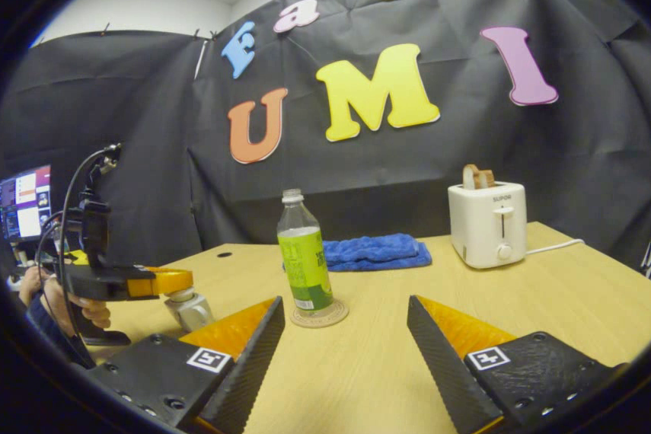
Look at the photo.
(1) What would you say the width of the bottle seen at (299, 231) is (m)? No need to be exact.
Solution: 0.06 m
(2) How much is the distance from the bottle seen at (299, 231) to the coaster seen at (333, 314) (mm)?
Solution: 159 mm
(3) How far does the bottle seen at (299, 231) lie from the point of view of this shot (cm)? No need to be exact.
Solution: 32 cm
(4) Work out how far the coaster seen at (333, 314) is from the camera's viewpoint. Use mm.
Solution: 328 mm
